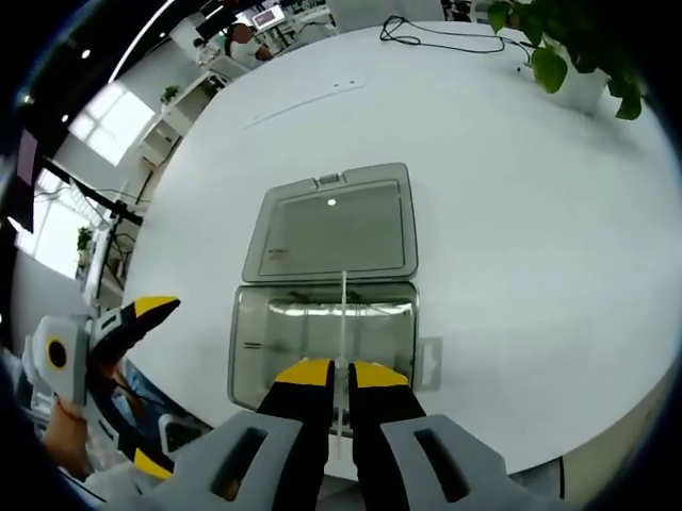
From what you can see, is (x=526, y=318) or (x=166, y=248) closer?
(x=526, y=318)

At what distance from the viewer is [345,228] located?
0.674 ft

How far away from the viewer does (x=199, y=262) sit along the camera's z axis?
0.307 metres

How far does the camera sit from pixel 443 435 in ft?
0.158

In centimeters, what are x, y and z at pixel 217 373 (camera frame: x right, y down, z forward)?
(-15.7, 14.3, 22.9)

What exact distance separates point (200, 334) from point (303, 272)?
198 millimetres

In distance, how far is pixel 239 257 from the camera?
10.82 inches

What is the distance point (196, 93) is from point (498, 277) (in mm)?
4324

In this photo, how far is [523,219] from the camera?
166 millimetres

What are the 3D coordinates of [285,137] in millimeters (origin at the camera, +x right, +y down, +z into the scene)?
(-96, -209, 336)

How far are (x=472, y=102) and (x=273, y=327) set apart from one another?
404 millimetres

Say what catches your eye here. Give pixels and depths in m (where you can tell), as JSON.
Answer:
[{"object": "clear divider", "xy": [343, 309]}, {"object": "open plastic box", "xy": [247, 352], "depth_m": 0.194}]

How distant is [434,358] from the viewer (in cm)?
16.2

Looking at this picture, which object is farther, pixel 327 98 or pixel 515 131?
pixel 327 98

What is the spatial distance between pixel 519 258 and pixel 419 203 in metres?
0.113

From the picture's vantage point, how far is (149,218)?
0.496 m

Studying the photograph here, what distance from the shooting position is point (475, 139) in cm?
21.1
